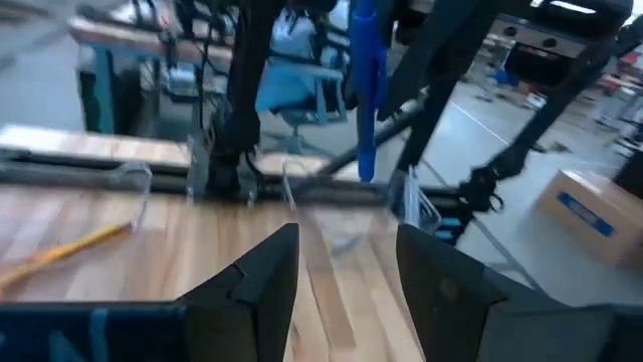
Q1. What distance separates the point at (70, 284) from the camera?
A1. 40.6 cm.

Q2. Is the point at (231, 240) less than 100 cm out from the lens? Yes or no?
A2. Yes.

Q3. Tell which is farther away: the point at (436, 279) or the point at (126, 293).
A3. The point at (126, 293).

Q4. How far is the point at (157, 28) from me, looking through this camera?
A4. 158.1 cm.

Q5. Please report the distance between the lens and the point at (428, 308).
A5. 8.2 cm.

